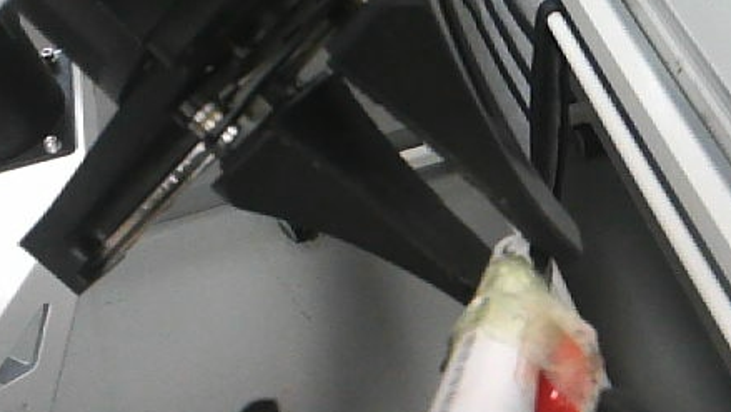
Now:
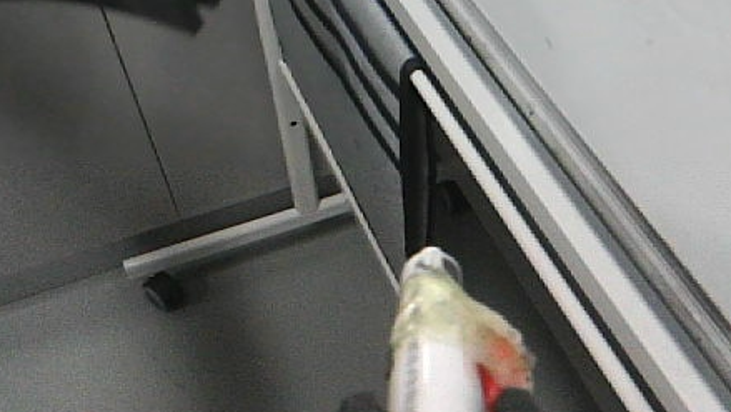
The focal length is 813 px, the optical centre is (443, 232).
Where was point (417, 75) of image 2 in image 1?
[553, 18]
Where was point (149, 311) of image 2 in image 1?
[281, 241]
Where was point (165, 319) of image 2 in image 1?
[295, 250]
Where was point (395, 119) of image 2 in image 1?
[527, 64]
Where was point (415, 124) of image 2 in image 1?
[549, 70]
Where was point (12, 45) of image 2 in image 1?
out of view
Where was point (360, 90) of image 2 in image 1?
[493, 33]
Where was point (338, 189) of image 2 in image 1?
hidden
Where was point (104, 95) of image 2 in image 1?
hidden
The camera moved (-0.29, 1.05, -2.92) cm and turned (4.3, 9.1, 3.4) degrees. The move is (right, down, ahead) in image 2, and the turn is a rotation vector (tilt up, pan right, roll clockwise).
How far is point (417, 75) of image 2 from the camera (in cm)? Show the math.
In image 1: (553, 18)
Lens distortion: small
With the camera's turn undone = (553, 18) rotated by (-4.3, -9.1, -3.4) degrees = (412, 81)
Shift in y = 81 - 75 = 6 px, too small to triangulate
Depth: about 56.8 cm
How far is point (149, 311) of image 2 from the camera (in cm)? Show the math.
In image 1: (281, 241)
Lens distortion: small
With the camera's turn undone = (281, 241) rotated by (-4.3, -9.1, -3.4) degrees = (143, 318)
Shift in y = 318 - 311 = 7 px, too small to triangulate
Depth: about 137.6 cm
